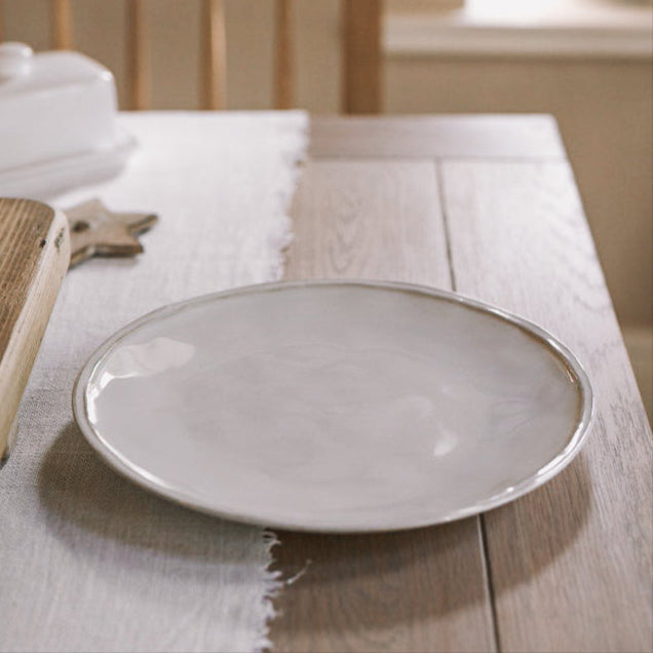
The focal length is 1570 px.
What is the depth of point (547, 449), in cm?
82.7
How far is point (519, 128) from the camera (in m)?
1.422
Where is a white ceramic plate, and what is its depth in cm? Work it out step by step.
Location: (336, 405)
Opposite edges: (73, 400), (590, 409)
Size in the image = sqrt((590 - 73)**2 + (409 - 400)**2) = 517 px
Real size ~ 28.8 cm
Depth = focal length * real size / size in the image = 1570 * 28.8 / 517 = 87.5 cm
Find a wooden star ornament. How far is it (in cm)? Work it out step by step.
Location: (105, 231)
Opposite edges: (70, 233), (155, 222)
Size in the image = sqrt((155 - 70)**2 + (233 - 222)**2) = 86 px
Real size ~ 6.1 cm
Depth = focal length * real size / size in the image = 1570 * 6.1 / 86 = 111.4 cm
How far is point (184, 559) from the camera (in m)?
0.785
